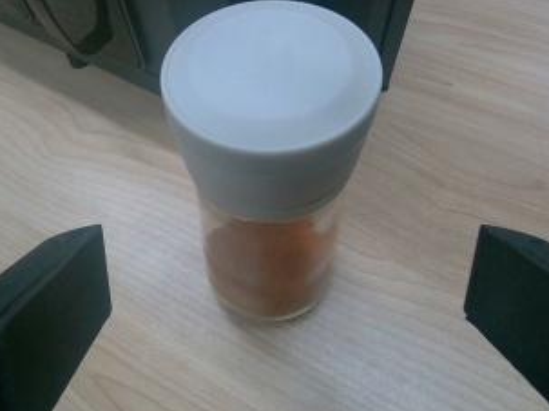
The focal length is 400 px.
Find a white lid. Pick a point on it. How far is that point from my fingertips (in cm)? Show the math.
Where the fingertips would meet: at (284, 237), depth ≈ 11.2 cm
White lid: at (270, 73), depth ≈ 9.2 cm
Ahead = object depth - fingertip depth = 9.2 - 11.2 = -2.0 cm
Right of the fingertips ≈ -0.5 cm
Down from the fingertips ≈ -4.0 cm
Straight-line distance = √(ahead² + right² + down²) = √((-2.0)² + (-0.5)² + (-4.0)²) = 4.5 cm
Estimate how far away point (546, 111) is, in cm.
25.2
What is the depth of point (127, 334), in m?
0.190
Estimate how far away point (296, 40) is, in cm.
9.8
